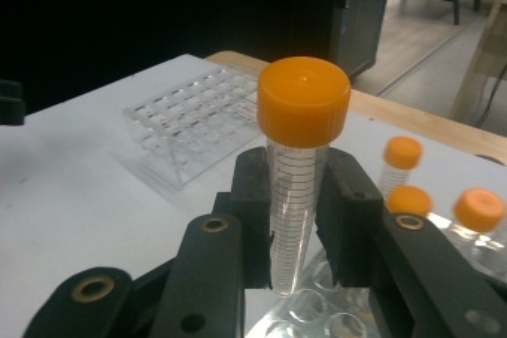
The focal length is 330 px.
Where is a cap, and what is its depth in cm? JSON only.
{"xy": [479, 206], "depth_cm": 15.6}
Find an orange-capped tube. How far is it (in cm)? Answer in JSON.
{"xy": [303, 91], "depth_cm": 6.5}
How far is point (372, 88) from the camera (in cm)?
202.3
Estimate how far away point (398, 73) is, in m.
2.179
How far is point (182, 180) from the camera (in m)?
0.361
